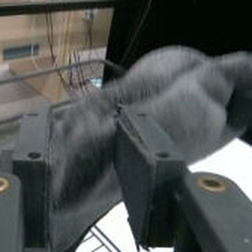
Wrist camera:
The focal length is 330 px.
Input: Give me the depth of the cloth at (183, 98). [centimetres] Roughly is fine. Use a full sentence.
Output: Measured from the camera, the cloth at (183, 98) is 17 centimetres away.
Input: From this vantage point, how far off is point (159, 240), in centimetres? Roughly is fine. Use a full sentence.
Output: Seen from the camera, point (159, 240) lies at a depth of 9 centimetres.
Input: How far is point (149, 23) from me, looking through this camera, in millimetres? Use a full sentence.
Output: Point (149, 23) sits 1607 millimetres from the camera.
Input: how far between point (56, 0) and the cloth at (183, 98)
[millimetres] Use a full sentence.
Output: The segment joining point (56, 0) and the cloth at (183, 98) has a length of 1178 millimetres.
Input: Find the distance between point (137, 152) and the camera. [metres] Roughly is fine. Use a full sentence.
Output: The z-distance from the camera to point (137, 152) is 0.09 metres.
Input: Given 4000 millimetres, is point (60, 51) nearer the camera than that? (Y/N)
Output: Y
